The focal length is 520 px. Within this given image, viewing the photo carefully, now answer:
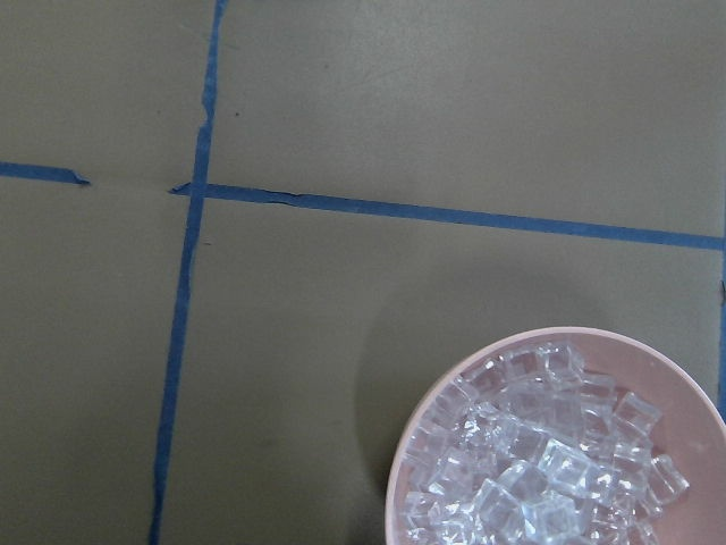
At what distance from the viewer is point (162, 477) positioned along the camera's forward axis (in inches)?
14.06

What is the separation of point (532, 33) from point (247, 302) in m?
0.298

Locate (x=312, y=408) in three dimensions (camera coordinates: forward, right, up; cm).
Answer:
(36.9, -3.6, -9.6)

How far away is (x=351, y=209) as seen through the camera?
38.2 centimetres

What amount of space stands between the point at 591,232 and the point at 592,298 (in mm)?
50

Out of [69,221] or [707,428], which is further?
[69,221]

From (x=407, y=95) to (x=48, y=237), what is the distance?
0.275 m

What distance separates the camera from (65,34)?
37.3 cm

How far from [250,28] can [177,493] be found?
0.334 meters

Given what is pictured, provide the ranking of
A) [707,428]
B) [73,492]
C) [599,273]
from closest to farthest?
[707,428] < [73,492] < [599,273]

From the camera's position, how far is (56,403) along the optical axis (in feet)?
1.165

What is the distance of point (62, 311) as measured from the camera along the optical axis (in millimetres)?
359

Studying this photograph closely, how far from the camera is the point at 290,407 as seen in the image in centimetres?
36.7

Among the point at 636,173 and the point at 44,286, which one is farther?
the point at 636,173

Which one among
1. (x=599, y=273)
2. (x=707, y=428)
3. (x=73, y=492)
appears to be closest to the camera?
(x=707, y=428)

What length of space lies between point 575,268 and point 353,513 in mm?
240

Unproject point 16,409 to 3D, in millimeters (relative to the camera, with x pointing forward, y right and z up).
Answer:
(353, -235, -93)

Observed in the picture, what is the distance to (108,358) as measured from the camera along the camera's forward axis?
36.0 cm

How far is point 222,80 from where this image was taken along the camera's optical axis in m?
0.381

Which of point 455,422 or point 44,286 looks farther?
point 44,286

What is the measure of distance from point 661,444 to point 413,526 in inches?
6.56

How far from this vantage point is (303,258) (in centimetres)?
37.6

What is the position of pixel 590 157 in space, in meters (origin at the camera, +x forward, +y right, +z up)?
(0.401, 0.173, 0.087)
